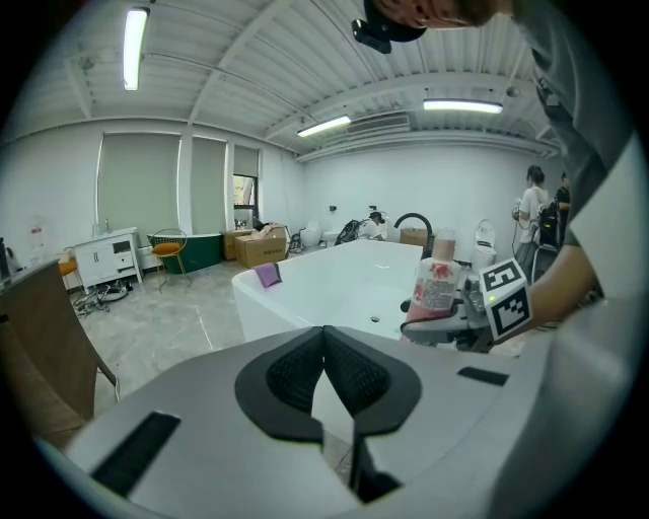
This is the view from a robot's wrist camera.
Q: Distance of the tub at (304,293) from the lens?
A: around 2.9 feet
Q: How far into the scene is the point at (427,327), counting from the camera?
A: around 0.5 feet
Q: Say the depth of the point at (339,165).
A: around 11.6 feet
